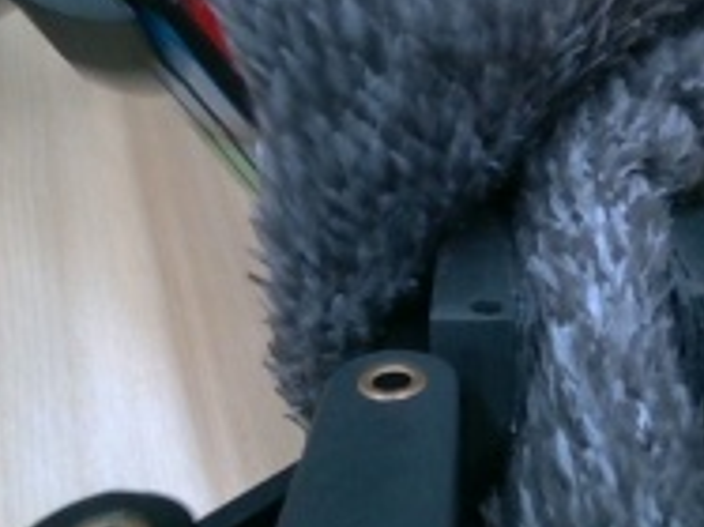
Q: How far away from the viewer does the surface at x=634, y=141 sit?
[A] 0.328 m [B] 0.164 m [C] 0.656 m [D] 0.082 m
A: [D] 0.082 m
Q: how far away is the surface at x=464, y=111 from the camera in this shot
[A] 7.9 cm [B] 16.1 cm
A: [A] 7.9 cm
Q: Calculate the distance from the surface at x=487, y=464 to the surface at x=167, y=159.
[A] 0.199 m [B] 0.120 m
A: [A] 0.199 m
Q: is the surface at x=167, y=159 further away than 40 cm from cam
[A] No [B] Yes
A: [A] No
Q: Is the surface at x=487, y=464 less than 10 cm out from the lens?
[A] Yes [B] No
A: [A] Yes
